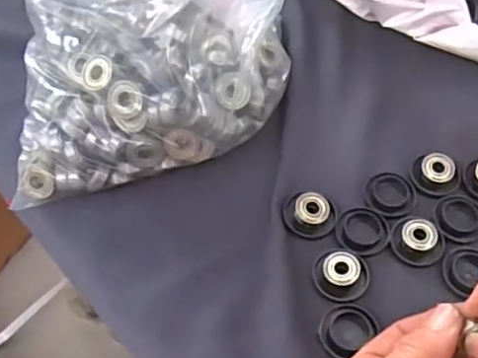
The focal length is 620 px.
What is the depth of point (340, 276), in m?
0.366
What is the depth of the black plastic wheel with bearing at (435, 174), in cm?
41.0
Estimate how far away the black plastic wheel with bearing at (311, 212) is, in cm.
39.1
